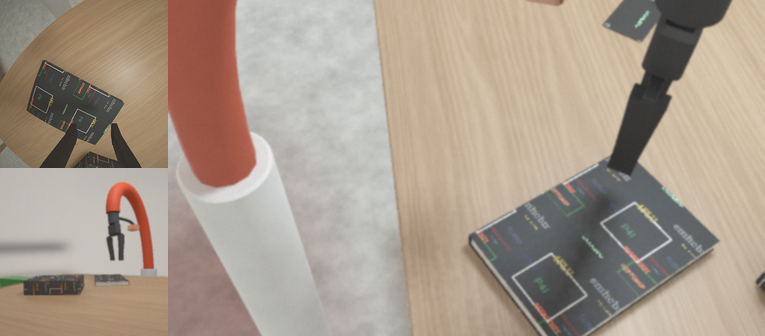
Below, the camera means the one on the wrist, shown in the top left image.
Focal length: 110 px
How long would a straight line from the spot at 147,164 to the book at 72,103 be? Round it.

approx. 37 cm

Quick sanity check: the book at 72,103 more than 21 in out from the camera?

no

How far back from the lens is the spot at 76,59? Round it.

approx. 21 cm

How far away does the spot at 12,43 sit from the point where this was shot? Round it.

approx. 89 cm

